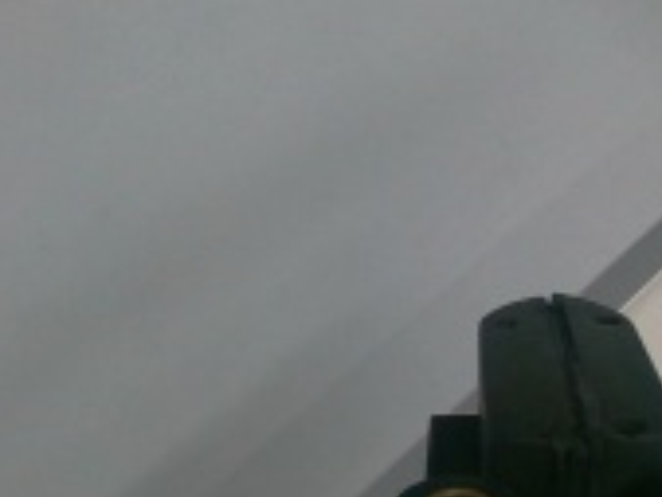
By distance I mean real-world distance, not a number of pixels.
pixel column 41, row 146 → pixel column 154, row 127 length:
2.8 cm
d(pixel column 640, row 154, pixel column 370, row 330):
8.8 cm
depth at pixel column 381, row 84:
23.4 cm
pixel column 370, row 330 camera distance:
20.0 cm
